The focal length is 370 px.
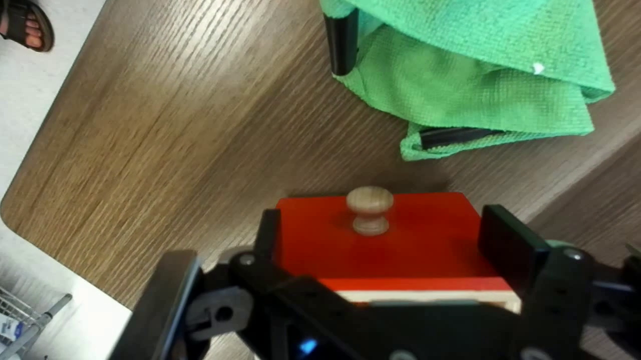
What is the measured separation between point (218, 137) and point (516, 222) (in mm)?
187

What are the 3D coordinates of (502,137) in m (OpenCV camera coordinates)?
(0.101, -0.025, 0.206)

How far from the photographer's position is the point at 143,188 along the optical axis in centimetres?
26.7

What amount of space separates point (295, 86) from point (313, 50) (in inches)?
0.98

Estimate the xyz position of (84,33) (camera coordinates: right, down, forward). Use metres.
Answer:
(-0.622, -0.389, 0.966)

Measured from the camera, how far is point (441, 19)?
15.7cm

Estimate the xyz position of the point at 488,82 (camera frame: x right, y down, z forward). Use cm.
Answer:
(8.6, -5.1, 18.9)

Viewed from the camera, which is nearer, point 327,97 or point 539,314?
point 539,314

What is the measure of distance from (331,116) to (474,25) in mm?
100

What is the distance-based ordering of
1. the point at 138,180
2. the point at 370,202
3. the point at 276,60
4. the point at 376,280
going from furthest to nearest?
the point at 138,180, the point at 276,60, the point at 370,202, the point at 376,280

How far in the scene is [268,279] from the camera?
0.337 feet

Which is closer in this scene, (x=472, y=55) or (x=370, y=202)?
(x=472, y=55)

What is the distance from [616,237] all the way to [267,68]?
25.0 centimetres

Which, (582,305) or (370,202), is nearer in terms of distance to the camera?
(582,305)

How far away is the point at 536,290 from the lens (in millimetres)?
92

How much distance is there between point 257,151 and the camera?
250mm

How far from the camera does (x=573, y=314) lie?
8.3 cm

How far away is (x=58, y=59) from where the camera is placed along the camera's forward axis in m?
0.999

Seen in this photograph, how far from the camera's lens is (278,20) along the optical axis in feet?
0.714

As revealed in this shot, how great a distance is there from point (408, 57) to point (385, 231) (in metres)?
0.096

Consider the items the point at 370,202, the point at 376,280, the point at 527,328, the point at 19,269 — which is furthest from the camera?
the point at 19,269

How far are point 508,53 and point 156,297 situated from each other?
16.9 cm

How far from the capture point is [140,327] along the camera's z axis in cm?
8.5
